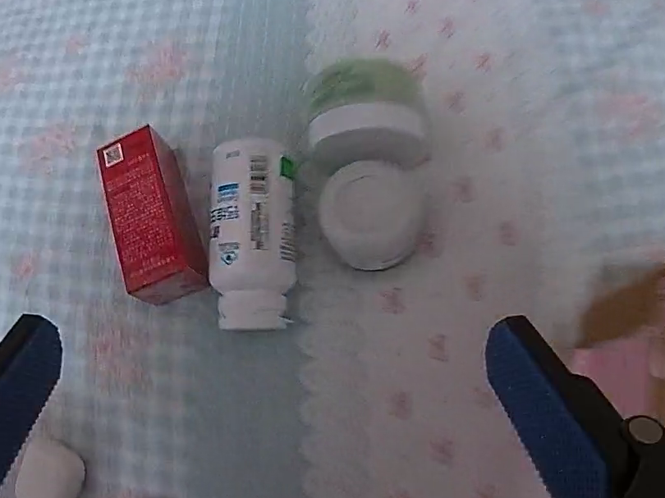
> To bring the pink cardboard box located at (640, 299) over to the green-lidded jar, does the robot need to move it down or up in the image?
Up
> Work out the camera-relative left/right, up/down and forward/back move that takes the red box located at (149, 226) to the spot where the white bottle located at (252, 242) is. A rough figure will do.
Right by 6 cm, then down by 1 cm, then back by 2 cm
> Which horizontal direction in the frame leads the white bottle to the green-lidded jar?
Right
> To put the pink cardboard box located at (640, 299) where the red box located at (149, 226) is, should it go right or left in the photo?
Left
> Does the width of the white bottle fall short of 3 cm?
No
